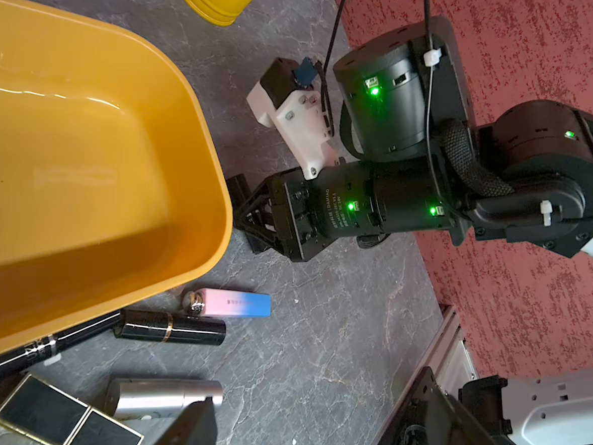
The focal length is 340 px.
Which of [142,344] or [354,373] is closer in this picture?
[142,344]

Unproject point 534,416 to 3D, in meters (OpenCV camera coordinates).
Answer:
(0.239, 0.182, 0.322)

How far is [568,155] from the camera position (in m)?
0.172

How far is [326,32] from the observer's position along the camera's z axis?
0.629 m

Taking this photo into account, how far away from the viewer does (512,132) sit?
0.650ft

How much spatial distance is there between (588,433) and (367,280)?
0.283m

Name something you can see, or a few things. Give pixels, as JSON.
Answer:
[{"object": "long black tube", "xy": [36, 350]}]

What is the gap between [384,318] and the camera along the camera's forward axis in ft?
1.646

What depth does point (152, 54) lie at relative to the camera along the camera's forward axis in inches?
9.80

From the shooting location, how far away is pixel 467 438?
0.235 ft

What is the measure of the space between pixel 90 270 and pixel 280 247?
14.0cm

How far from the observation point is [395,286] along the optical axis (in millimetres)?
556

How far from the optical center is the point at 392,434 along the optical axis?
0.424 meters

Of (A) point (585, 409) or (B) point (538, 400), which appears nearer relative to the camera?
(A) point (585, 409)

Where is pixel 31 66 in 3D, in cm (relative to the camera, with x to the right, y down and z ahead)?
(-16.7, -9.3, 22.9)

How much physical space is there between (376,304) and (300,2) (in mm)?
488

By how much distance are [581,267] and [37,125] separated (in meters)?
0.771

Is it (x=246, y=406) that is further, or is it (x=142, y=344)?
(x=246, y=406)
